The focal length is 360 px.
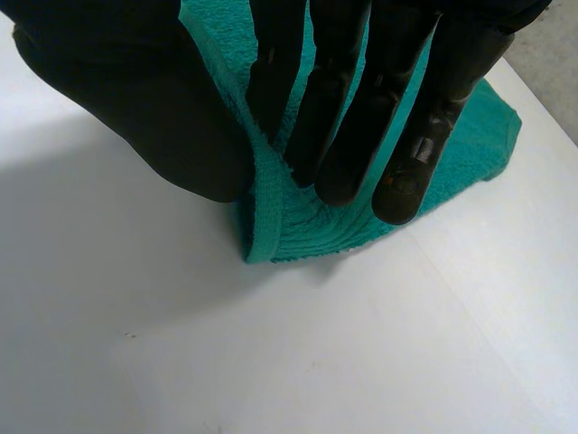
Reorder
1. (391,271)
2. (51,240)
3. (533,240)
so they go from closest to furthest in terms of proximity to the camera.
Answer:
(51,240)
(391,271)
(533,240)

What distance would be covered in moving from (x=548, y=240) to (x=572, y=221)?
0.082m

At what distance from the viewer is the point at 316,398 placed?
0.428ft

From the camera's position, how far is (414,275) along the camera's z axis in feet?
0.607

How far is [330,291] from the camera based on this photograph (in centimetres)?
15.4

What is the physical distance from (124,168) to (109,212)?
18mm

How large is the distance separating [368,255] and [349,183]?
58 millimetres

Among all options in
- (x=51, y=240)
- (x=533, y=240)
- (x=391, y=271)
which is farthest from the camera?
(x=533, y=240)

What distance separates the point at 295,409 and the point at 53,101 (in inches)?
5.58

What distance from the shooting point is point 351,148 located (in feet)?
0.419

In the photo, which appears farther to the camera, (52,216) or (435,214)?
(435,214)

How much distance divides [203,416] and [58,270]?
6.4cm

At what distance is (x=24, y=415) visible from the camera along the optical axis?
0.093 m

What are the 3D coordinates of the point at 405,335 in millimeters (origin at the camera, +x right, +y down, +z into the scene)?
(55, 56, 164)

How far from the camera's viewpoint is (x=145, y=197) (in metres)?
0.131

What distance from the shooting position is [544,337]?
22.3 cm

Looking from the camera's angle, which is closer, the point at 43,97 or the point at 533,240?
the point at 43,97

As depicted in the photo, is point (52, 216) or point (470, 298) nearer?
point (52, 216)

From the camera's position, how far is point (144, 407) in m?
0.105

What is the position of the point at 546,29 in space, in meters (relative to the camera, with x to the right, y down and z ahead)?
(0.394, -0.279, 0.533)

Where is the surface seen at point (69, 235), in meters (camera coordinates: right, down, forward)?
(-0.070, 0.007, 0.115)

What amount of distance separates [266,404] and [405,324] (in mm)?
79

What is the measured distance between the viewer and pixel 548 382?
0.206 meters
